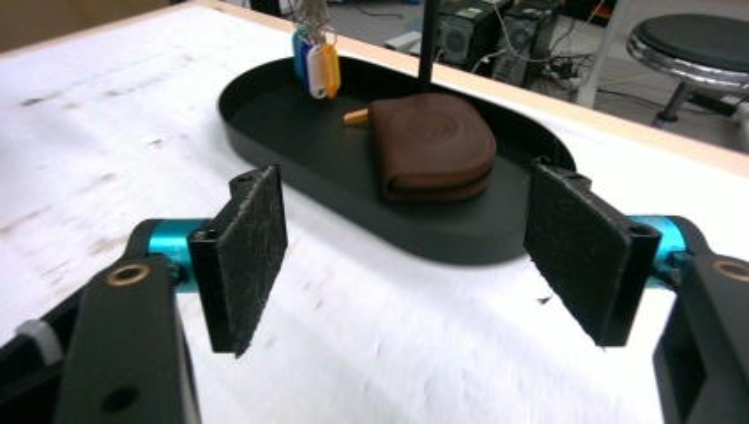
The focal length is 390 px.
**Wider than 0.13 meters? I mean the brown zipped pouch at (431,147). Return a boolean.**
False

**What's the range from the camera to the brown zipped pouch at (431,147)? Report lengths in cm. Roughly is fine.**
27 centimeters or so.

